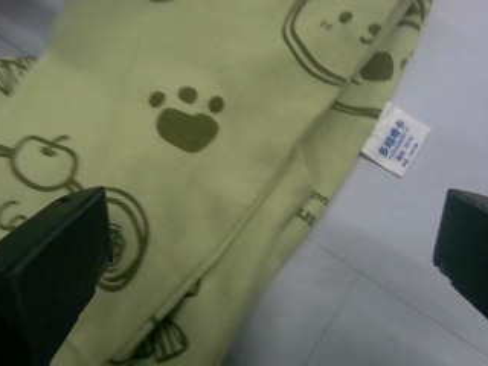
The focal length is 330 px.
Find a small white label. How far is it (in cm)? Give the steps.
Pixel: (395, 139)
Edges: (374, 128), (416, 152)
Size in the image = √((416 - 374)² + (152 - 128)²) = 48 px
True size ≈ 2.0 cm
Depth = focal length × true size / size in the image = 330 × 2.0 / 48 = 13.8 cm
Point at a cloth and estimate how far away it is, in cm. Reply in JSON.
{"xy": [170, 153], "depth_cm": 11.8}
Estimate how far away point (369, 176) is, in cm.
13.6
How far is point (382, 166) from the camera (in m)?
0.14
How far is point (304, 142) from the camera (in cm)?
13.4
